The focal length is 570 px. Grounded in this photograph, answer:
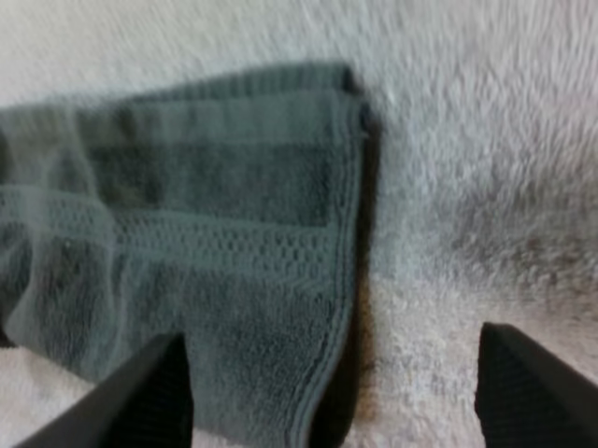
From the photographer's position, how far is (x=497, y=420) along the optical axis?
10.5 centimetres

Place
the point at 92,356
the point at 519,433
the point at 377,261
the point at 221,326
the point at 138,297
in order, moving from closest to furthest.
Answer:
the point at 519,433
the point at 377,261
the point at 221,326
the point at 138,297
the point at 92,356

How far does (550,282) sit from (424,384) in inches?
2.10

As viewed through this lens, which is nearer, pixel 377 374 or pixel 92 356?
pixel 377 374

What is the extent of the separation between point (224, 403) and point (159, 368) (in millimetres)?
140

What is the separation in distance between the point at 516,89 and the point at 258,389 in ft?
0.455

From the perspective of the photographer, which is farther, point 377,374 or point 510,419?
point 377,374

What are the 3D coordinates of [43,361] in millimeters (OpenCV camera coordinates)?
(-164, 81, 360)

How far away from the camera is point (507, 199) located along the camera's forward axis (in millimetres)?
163

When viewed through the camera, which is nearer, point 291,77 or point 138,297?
point 291,77

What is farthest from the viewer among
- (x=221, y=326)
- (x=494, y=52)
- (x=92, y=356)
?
(x=92, y=356)

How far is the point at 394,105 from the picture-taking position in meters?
0.184

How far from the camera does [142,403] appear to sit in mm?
88

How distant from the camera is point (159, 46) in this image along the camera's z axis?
0.260m

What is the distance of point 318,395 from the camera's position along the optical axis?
201 millimetres

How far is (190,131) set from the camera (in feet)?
0.785

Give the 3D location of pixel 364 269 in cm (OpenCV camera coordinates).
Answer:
(2.0, 1.3, 19.6)

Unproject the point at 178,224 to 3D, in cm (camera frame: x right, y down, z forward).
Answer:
(-5.5, -0.4, 24.9)

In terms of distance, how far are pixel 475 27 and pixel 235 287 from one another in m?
0.126

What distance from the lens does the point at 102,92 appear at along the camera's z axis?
0.292 meters

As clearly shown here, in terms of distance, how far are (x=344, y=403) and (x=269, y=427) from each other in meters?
0.032

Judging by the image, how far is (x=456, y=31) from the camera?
0.170 meters

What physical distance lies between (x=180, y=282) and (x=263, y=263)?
0.051 meters
